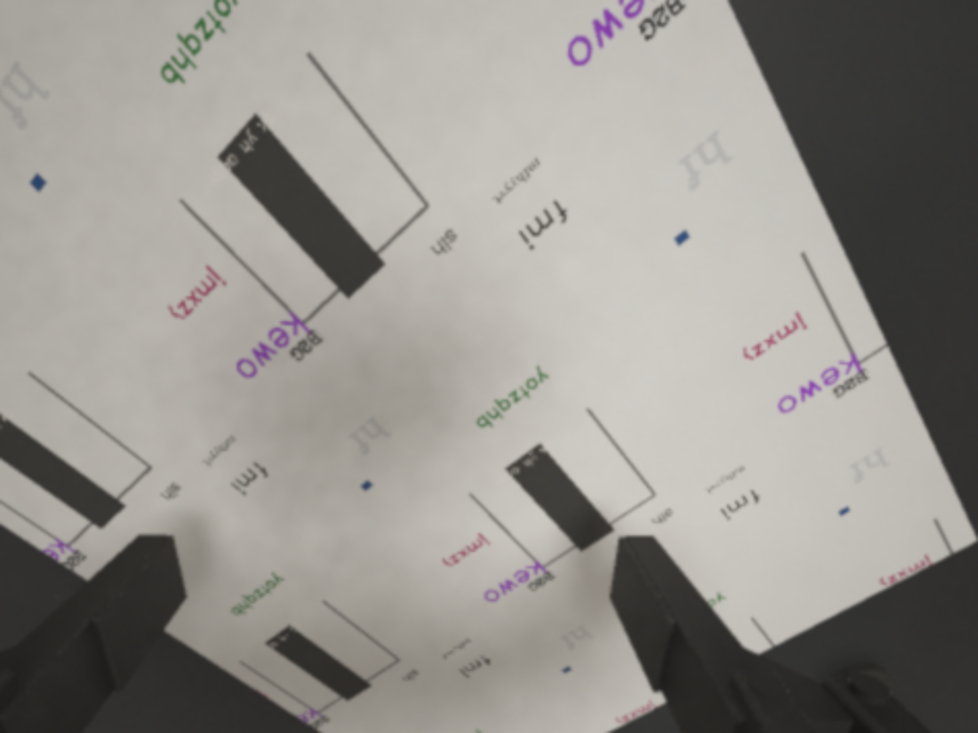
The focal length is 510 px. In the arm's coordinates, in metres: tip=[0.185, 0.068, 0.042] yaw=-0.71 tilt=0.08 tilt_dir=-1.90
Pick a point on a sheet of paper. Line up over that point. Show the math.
Sheet of paper: pixel (371, 278)
Going straight down, the gripper lands at: (401, 504)
Gap right in the picture ~ -0.006 m
Gap up in the picture ~ 0.061 m
Picture right, in the arm's axes = (cos(yaw), sin(yaw)) = (cos(-0.71), sin(-0.71)) = (0.758, -0.652)
Picture up, in the arm's axes = (-sin(yaw), cos(yaw)) = (0.652, 0.758)
Move = gap right * picture right + gap up * picture up = -0.006 * (0.758, -0.652) + 0.061 * (0.652, 0.758) = (0.035, 0.050) m
New position = tip + move = (0.185, 0.068) + (0.035, 0.050) = (0.220, 0.118) m
Length of the move = sqrt(0.035**2 + 0.050**2) = 0.061 m
Already lined up (within 0.02 m)? 0.061 >= 0.02, so no
